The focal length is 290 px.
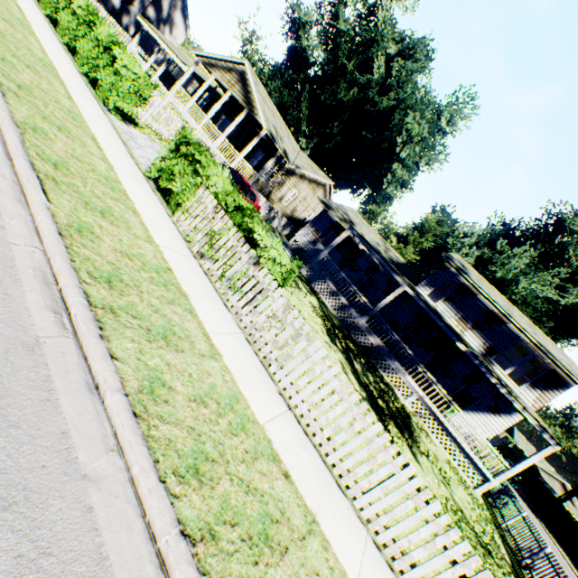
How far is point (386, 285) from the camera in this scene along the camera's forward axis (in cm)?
2220

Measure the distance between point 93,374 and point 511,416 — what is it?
23208 millimetres

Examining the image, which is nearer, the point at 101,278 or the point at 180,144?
the point at 101,278

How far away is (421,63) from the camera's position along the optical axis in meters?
47.0

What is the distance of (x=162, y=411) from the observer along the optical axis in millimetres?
3186

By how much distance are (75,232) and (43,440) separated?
9.58 ft

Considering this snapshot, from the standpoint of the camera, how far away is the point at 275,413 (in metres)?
4.96

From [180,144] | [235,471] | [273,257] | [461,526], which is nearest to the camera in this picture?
[235,471]

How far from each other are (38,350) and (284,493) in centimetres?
330

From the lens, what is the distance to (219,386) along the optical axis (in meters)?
4.24

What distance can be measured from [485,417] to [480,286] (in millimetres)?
8471

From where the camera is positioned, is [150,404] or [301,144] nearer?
[150,404]

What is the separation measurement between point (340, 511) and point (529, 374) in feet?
66.3

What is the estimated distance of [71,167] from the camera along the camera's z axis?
527 centimetres

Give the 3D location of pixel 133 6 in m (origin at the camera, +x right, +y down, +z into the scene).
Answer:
(-18.26, -33.08, 33.88)

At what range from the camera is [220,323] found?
5621 millimetres

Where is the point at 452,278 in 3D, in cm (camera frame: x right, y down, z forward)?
(1161, -74, 2058)

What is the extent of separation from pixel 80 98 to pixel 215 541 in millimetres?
11014

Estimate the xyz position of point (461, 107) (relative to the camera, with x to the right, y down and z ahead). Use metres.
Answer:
(26.48, -27.73, 44.25)

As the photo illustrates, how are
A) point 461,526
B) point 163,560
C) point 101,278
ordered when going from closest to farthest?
point 163,560 → point 101,278 → point 461,526

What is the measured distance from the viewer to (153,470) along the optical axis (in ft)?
8.74

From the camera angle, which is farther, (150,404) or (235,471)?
(235,471)

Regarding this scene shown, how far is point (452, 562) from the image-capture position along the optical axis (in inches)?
260
